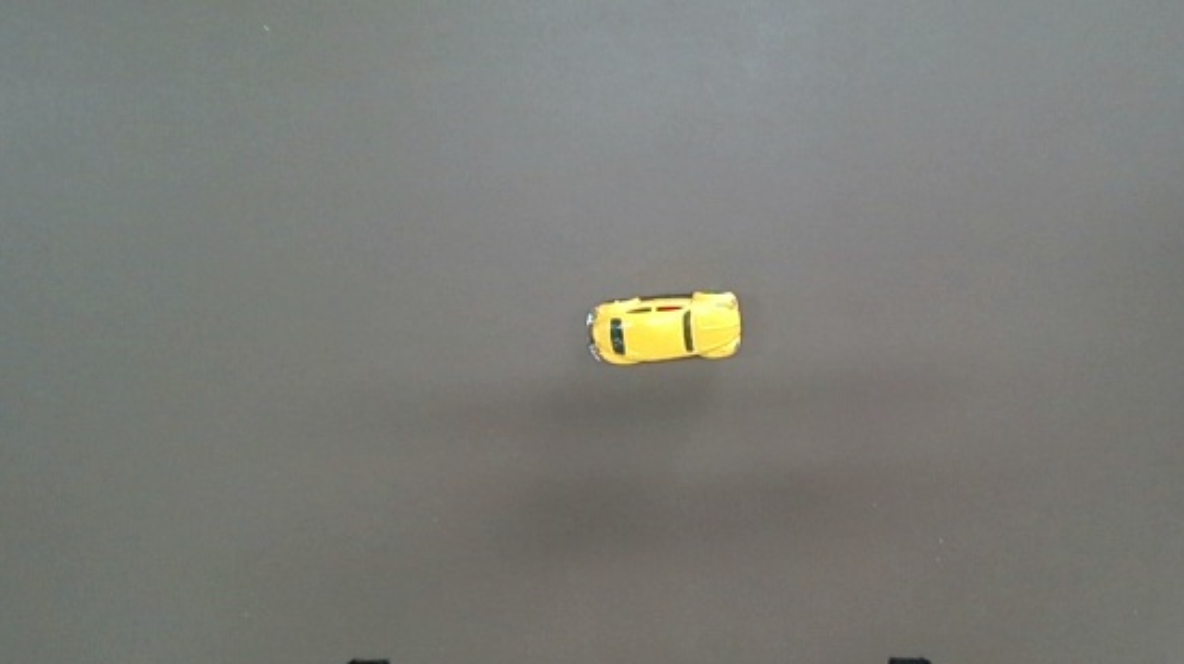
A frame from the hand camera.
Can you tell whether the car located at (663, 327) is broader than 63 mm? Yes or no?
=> No
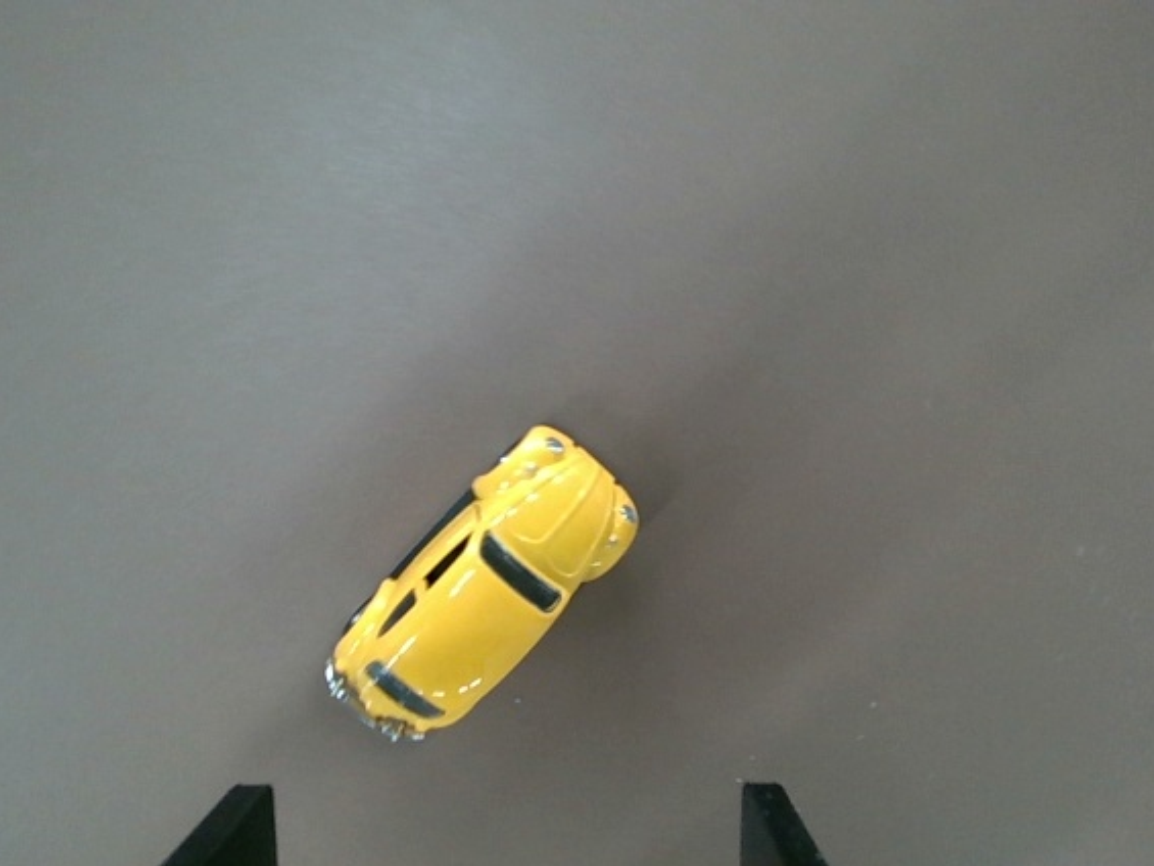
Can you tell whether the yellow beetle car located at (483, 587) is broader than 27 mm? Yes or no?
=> Yes
